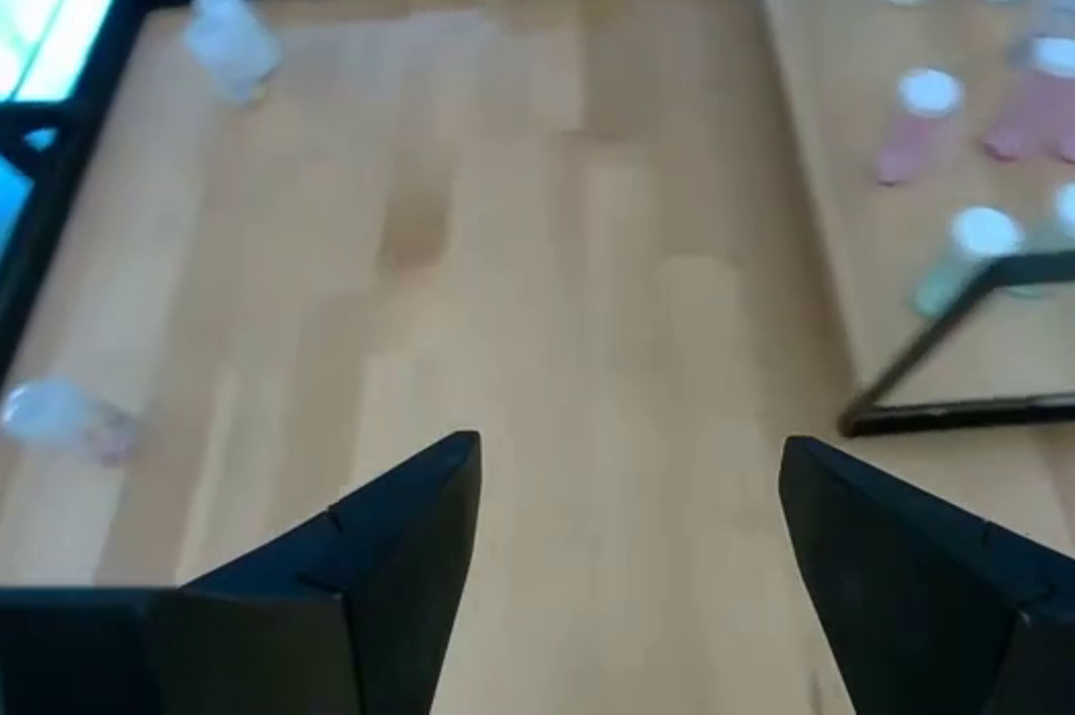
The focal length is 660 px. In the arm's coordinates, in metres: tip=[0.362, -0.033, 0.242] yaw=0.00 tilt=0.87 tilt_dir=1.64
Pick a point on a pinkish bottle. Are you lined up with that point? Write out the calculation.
Pinkish bottle: pixel (1047, 94)
Spot straight below the gripper: (638, 642)
Error right in the picture ≈ 0.224 m
Error up in the picture ≈ 0.246 m
Picture right, in the arm's axes = (cos(yaw), sin(yaw)) = (cos(0.00), sin(0.00)) = (1.000, 0.000)
Picture up, in the arm's axes = (-sin(yaw), cos(yaw)) = (0.000, 1.000)
Move = error right × picture right + error up × picture up = 0.224 × (1.000, 0.000) + 0.246 × (0.000, 1.000) = (0.224, 0.246) m
Goal = tip + move = (0.362, -0.033) + (0.224, 0.246) = (0.586, 0.213) m
Length of the move = √(0.224² + 0.246²) = 0.333 m
Lined up (within 0.02 m)? 0.333 ≥ 0.02, so no
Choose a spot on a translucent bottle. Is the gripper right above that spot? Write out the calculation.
Translucent bottle: pixel (58, 417)
Spot straight below the gripper: (638, 642)
Error right in the picture ≈ -0.305 m
Error up in the picture ≈ 0.107 m
Picture right, in the arm's axes = (cos(yaw), sin(yaw)) = (cos(0.00), sin(0.00)) = (1.000, 0.000)
Picture up, in the arm's axes = (-sin(yaw), cos(yaw)) = (0.000, 1.000)
Move = error right × picture right + error up × picture up = -0.305 × (1.000, 0.000) + 0.107 × (0.000, 1.000) = (-0.305, 0.107) m
Goal = tip + move = (0.362, -0.033) + (-0.305, 0.107) = (0.057, 0.074) m
Length of the move = √((-0.305)² + 0.107²) = 0.323 m
Lined up (within 0.02 m)? 0.323 ≥ 0.02, so no
